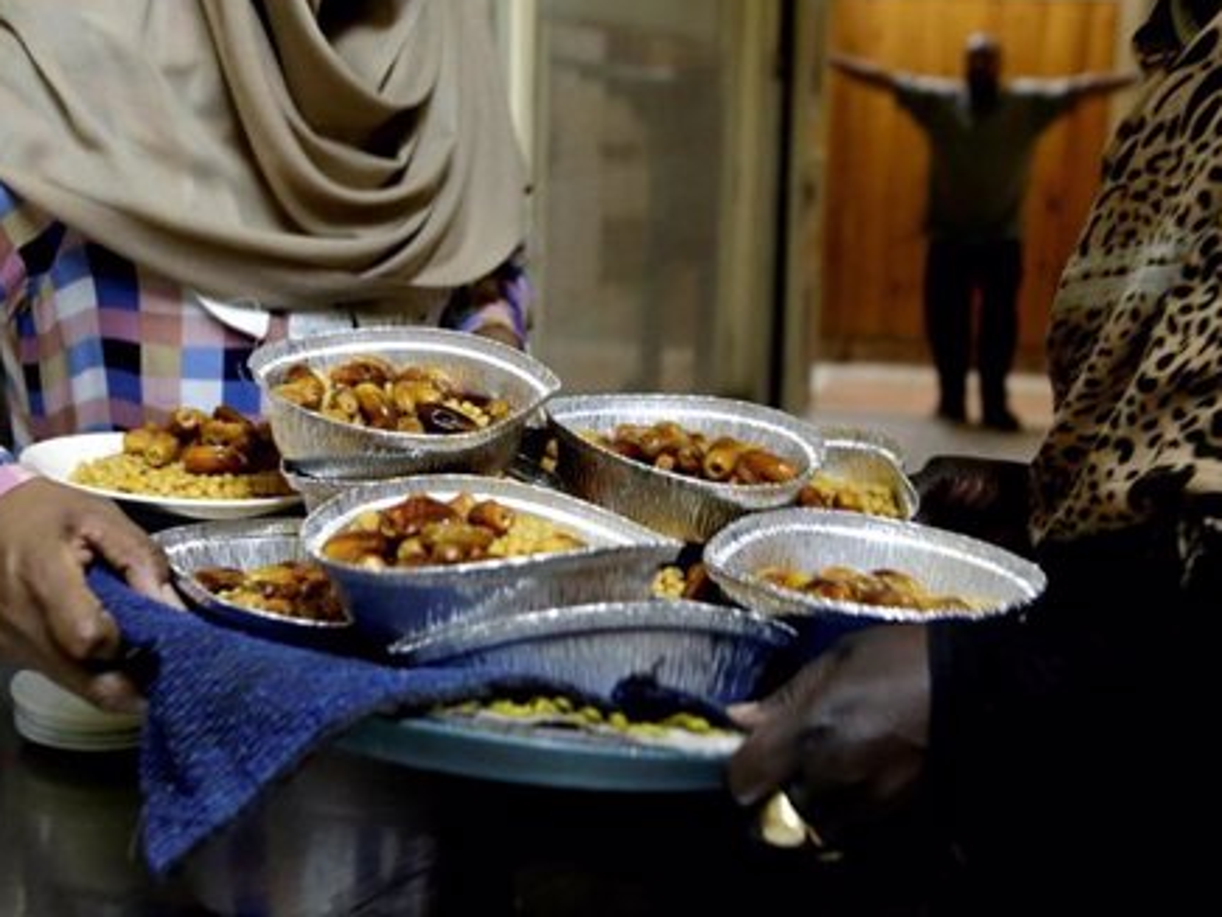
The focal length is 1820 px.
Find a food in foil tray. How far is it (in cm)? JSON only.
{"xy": [444, 534], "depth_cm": 108.5}
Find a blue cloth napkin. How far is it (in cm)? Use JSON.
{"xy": [245, 710], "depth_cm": 99.1}
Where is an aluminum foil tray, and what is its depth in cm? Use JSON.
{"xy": [615, 646], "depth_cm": 102.5}
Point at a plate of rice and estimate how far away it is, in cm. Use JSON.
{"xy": [155, 480], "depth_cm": 130.7}
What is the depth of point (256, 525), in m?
1.24
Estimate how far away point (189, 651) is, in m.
1.04
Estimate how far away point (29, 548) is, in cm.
115.0
